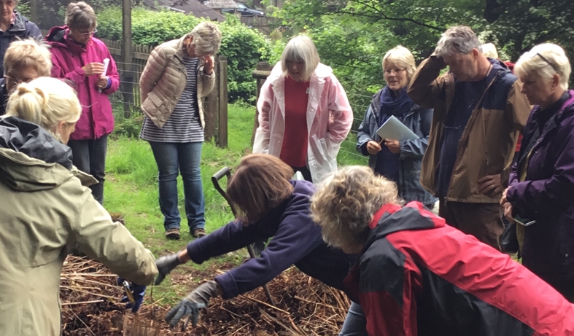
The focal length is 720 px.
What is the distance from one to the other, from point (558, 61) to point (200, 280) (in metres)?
2.77

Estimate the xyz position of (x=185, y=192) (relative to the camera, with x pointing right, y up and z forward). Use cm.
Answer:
(-83, -20, 592)

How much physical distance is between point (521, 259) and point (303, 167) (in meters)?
2.02

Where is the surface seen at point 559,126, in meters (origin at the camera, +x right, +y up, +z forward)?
(1.29, 0.19, 3.50)

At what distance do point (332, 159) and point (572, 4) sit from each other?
21.1 feet

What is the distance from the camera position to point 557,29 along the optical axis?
10.1m

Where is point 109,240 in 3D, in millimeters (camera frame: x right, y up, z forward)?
(-571, -234, 2291)

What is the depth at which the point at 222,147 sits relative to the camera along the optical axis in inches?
382

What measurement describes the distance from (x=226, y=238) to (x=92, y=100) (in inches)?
92.6

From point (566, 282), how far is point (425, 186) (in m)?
1.28

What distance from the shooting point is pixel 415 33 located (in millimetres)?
12315

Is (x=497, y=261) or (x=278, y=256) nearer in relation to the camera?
(x=497, y=261)

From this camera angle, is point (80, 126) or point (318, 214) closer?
point (318, 214)

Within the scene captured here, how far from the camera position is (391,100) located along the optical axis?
5.21 metres

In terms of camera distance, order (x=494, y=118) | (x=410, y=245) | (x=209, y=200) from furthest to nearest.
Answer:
1. (x=209, y=200)
2. (x=494, y=118)
3. (x=410, y=245)

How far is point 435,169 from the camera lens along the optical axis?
4.55m

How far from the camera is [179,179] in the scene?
294 inches

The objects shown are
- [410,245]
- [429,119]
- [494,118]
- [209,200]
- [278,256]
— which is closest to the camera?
[410,245]

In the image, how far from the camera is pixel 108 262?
2.30 metres

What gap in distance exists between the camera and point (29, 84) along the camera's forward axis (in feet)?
8.31

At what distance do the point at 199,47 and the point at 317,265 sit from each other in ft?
9.08

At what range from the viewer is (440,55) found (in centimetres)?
427

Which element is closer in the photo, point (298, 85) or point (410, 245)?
point (410, 245)
